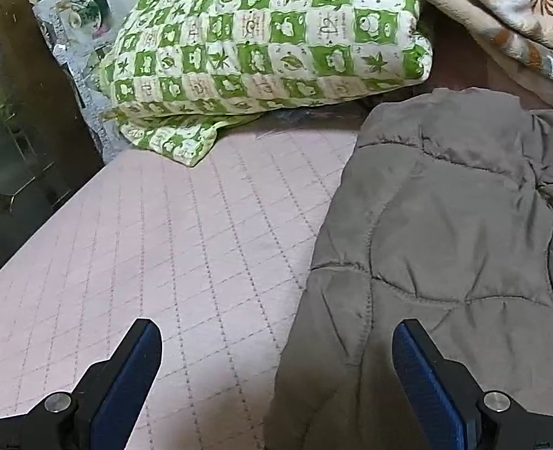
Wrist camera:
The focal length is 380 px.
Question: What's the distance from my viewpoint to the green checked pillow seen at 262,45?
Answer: 39.2 cm

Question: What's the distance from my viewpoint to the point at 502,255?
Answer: 15.0 cm

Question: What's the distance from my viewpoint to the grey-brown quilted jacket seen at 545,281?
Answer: 13.7 cm

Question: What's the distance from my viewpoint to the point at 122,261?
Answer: 38.9 cm

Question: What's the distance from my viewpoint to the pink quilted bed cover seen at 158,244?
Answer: 39.6 cm

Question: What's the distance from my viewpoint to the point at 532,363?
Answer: 11.5 cm

